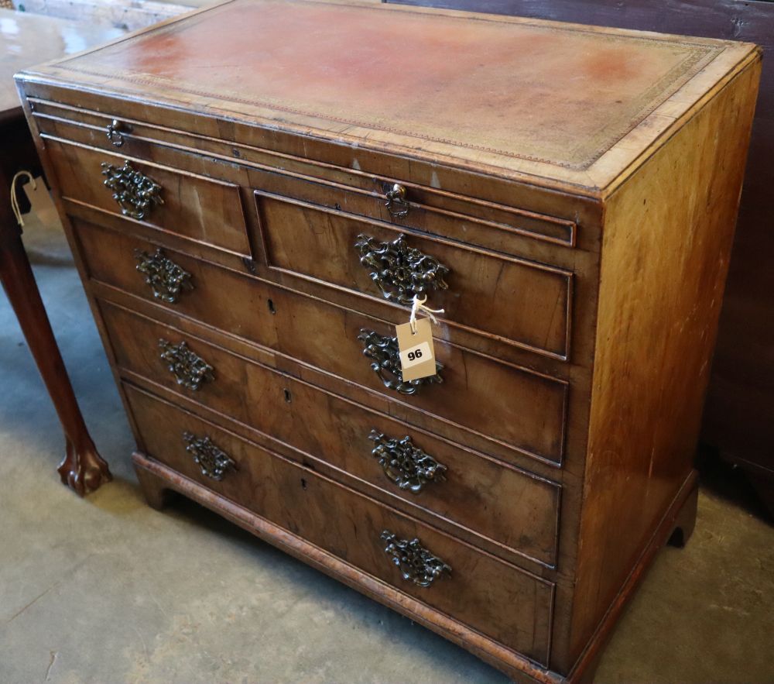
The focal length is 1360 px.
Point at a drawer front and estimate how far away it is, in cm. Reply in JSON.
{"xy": [320, 178], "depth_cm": 156.0}
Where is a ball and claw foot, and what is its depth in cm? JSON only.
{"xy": [83, 469], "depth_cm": 230.3}
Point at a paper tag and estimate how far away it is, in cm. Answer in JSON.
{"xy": [416, 350], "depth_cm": 156.5}
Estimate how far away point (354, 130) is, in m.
1.527
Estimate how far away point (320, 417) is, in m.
1.813
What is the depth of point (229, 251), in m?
1.739
